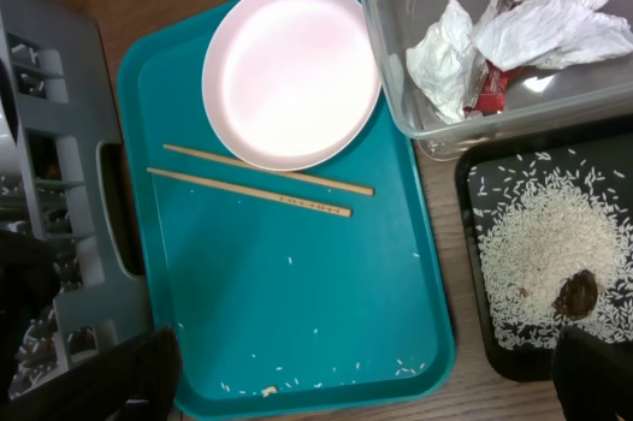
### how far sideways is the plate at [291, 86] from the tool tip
That's 3.0 inches to the left.

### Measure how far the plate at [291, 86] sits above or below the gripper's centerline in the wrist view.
Approximately 0.6 inches up.

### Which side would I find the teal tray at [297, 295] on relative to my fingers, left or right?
Going by the photo, left.

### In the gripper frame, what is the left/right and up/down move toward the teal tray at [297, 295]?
It's 2.7 inches to the left and 6.8 inches down in the gripper's frame.

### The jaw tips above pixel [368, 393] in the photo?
Yes.

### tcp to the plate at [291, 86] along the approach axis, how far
Around 13.1 inches forward.

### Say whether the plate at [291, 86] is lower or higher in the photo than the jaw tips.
In the photo, the plate at [291, 86] appears higher than the jaw tips.

